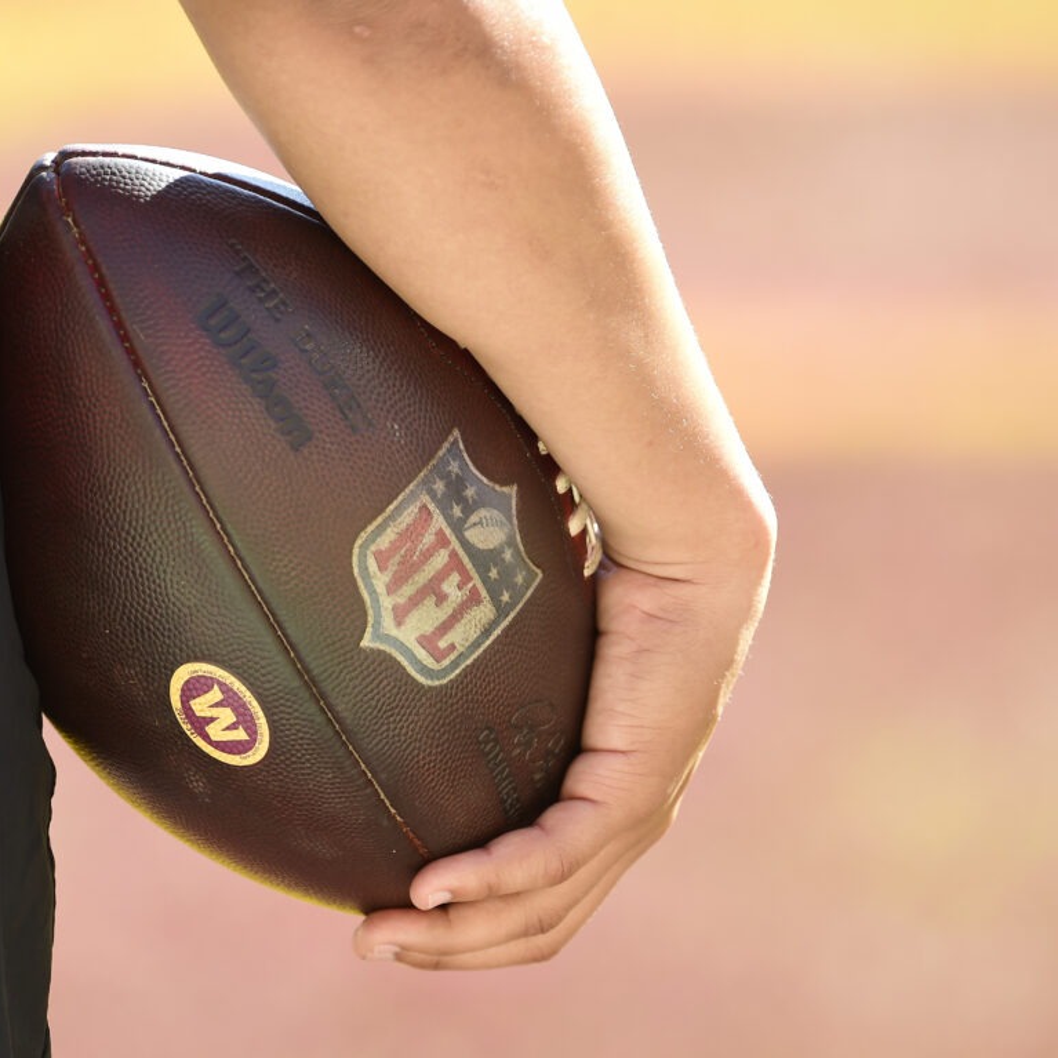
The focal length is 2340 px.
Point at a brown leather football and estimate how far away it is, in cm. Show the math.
Pixel: (271, 531)
Edges: (50, 159), (462, 847)
Apparent span = sqrt((462 - 50)^2 + (847 - 159)^2) = 802 px
True span ≈ 24.0 cm
Depth = focal length * true span / apparent span = 2340 * 24.0 / 802 = 70.0 cm
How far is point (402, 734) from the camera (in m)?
0.708
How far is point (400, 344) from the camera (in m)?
0.700
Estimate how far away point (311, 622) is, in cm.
68.9
